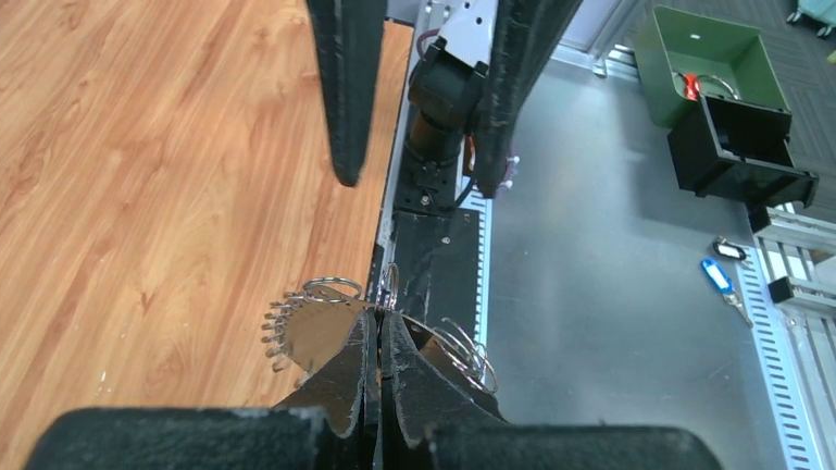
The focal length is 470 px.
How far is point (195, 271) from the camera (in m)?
0.46
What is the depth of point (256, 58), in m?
0.61
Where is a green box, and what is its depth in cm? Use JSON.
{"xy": [687, 42], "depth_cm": 77.7}
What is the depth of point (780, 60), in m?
2.51
